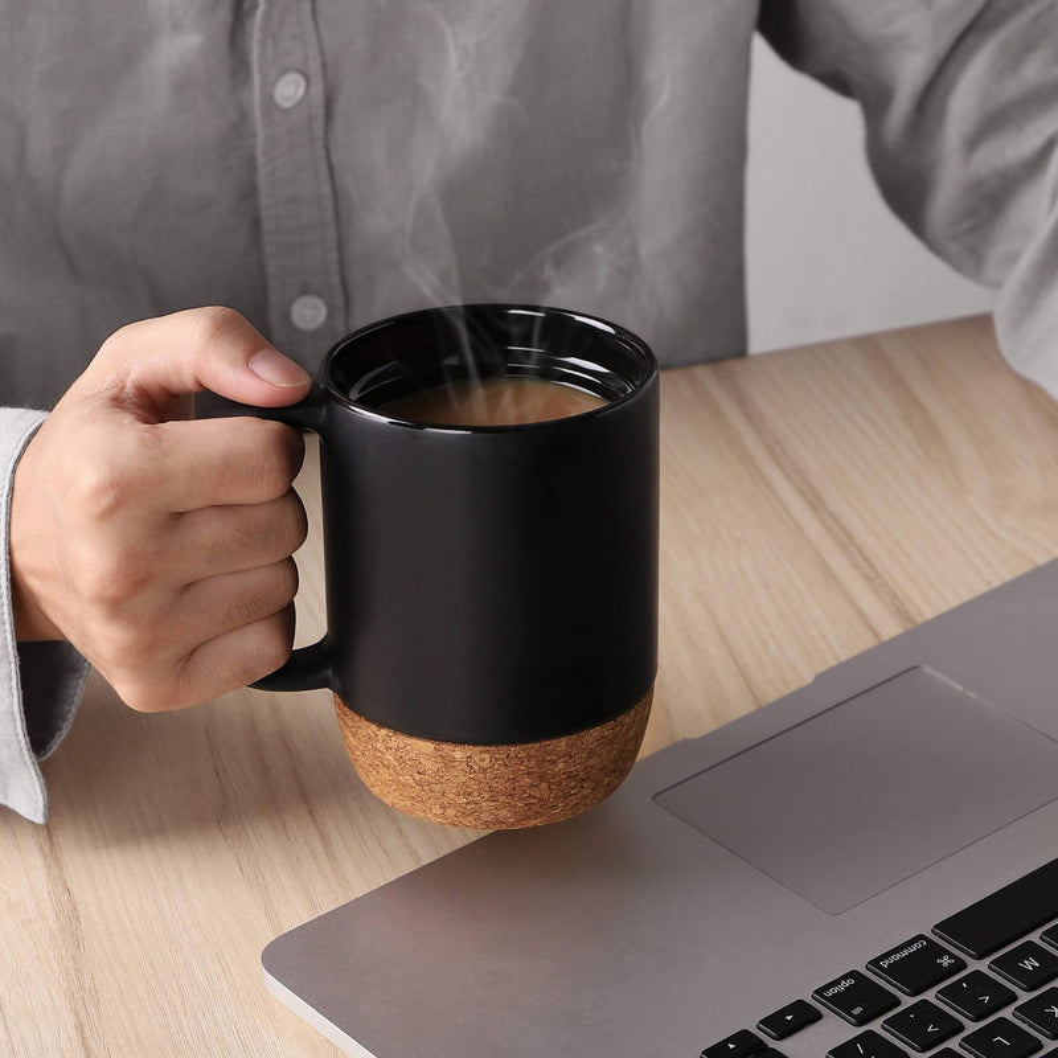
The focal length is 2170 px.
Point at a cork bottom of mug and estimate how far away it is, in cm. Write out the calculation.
Location: (493, 770)
Endpoints: (359, 773), (628, 770)
Size in pixels = √((628 - 359)² + (773 - 770)²) = 269 px
Real size ≈ 6.5 cm
Depth = focal length × real size / size in pixels = 2170 × 6.5 / 269 = 52.4 cm
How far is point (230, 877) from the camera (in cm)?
56.2
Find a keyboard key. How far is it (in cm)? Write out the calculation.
Location: (917, 964)
Endpoints: (868, 968), (963, 962)
Size in pixels = √((963 - 868)² + (968 - 962)²) = 95 px
Real size ≈ 2.2 cm
Depth = focal length × real size / size in pixels = 2170 × 2.2 / 95 = 50.3 cm
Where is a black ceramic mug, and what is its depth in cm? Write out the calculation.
Location: (486, 566)
Endpoints: (486, 304), (489, 824)
Size in pixels = √((489 - 486)² + (824 - 304)²) = 520 px
Real size ≈ 12.2 cm
Depth = focal length × real size / size in pixels = 2170 × 12.2 / 520 = 50.9 cm
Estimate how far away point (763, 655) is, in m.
0.65
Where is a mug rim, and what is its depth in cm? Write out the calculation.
Location: (483, 307)
Endpoints: (319, 373), (655, 360)
Size in pixels = √((655 - 319)² + (373 - 360)²) = 336 px
Real size ≈ 8.0 cm
Depth = focal length × real size / size in pixels = 2170 × 8.0 / 336 = 51.7 cm
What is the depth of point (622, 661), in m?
0.52
